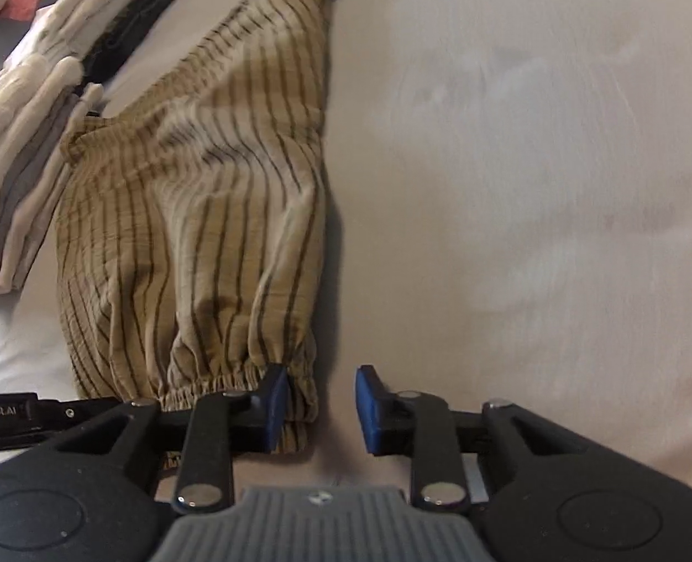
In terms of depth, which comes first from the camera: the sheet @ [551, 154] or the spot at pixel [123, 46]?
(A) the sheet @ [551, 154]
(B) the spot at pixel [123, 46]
A

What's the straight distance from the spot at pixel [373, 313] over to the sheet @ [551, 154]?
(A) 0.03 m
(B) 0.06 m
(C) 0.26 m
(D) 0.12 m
D

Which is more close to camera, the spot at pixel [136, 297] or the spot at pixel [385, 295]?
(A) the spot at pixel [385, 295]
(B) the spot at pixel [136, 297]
A

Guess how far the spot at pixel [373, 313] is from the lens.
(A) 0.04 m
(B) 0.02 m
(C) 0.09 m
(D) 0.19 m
D

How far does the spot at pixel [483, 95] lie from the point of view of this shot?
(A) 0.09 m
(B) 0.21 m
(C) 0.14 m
B

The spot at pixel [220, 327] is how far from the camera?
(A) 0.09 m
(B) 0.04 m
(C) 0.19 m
C

